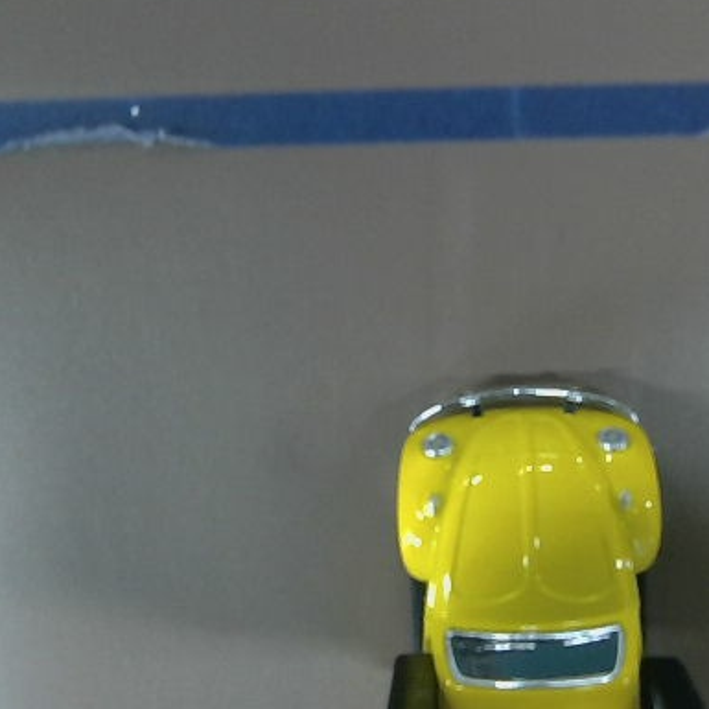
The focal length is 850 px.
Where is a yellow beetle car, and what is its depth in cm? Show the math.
Position in the image: (529, 501)
Opposite edges: (424, 614), (638, 614)
Span in pixels = 638 - 424 = 214 px
Physical span ~ 3.6 cm
Distance = focal length * physical span / span in pixels = 850 * 3.6 / 214 = 14.3 cm
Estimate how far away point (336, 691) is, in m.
0.18
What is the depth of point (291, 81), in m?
0.16
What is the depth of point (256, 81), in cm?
16.0
